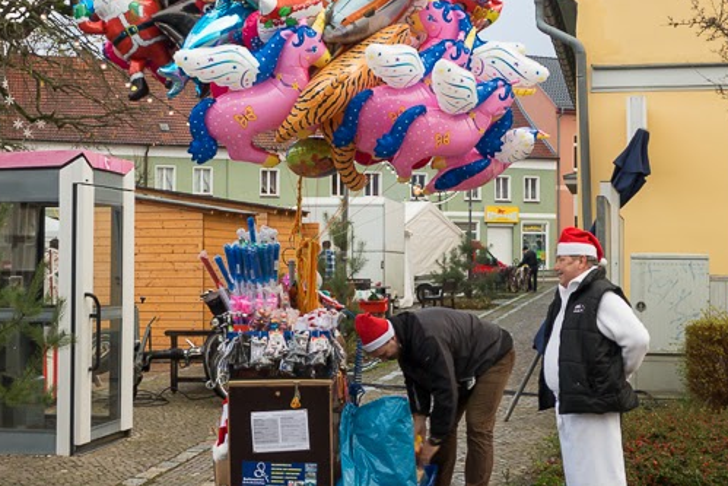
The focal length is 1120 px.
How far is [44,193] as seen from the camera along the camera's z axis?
10.1m

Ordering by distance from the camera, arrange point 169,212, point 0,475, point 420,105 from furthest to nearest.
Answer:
point 169,212 → point 0,475 → point 420,105

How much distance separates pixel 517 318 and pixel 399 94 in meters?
19.9

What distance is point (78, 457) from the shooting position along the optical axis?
32.8 feet

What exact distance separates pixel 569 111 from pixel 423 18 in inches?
2289

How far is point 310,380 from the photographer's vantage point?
678 cm

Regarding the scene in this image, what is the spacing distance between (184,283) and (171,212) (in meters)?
1.21

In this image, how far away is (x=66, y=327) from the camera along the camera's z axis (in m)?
9.94

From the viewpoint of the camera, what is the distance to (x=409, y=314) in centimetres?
670

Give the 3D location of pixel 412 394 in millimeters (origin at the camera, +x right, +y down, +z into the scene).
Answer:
(295, 928, 6898)

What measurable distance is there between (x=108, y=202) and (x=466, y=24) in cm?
490

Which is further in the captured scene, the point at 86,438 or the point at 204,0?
the point at 86,438

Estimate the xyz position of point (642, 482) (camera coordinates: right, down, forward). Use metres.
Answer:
(1.60, 1.37, 6.50)

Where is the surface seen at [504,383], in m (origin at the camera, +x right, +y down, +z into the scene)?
(0.88, 0.88, 7.10)

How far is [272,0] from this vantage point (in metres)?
6.70

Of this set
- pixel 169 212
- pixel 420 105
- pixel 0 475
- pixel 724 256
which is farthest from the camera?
pixel 169 212

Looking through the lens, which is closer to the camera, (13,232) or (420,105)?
(420,105)

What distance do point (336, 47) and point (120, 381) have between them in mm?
5207

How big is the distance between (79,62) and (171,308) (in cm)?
434

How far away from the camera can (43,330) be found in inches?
357

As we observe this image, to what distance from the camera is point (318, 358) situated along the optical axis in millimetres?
6795

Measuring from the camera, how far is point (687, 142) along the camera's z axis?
1330 centimetres

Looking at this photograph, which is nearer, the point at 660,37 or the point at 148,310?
the point at 660,37
